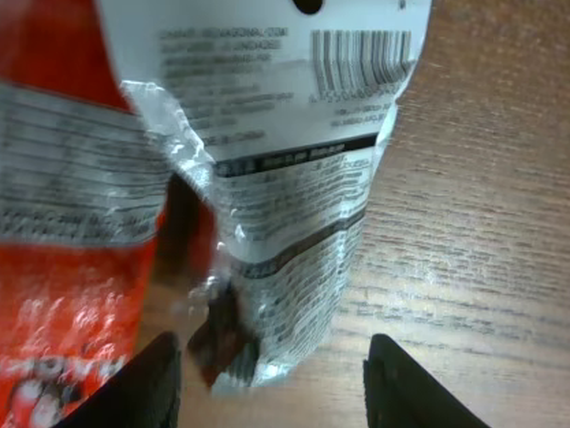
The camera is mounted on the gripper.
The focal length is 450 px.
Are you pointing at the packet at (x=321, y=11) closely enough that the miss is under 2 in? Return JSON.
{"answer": false}
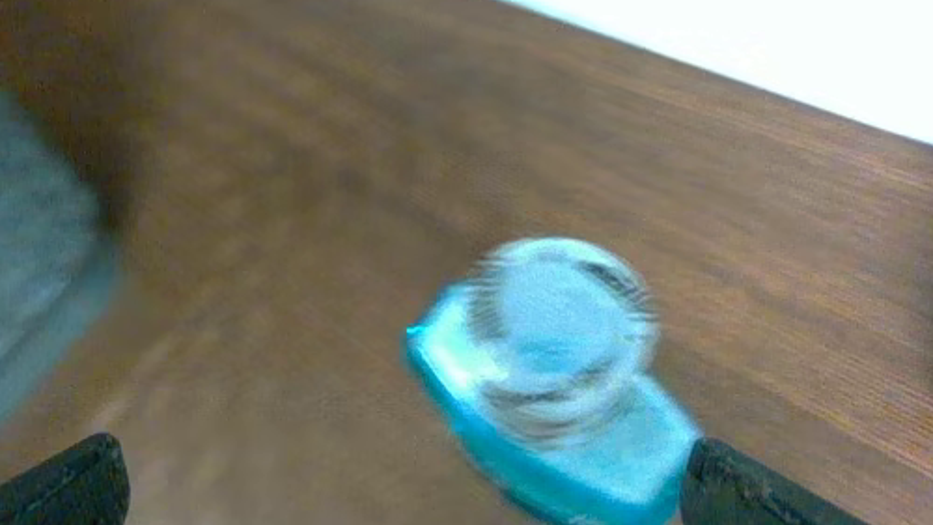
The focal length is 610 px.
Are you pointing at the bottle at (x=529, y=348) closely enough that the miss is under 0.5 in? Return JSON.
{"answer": false}
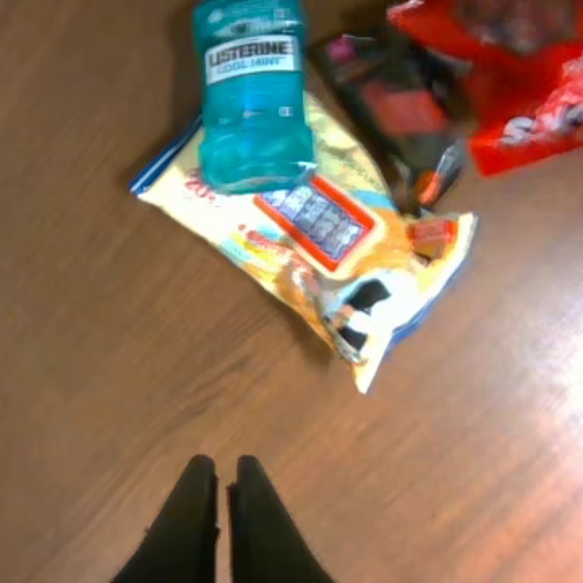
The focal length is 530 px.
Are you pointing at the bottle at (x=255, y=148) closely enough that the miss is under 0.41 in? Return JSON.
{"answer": false}
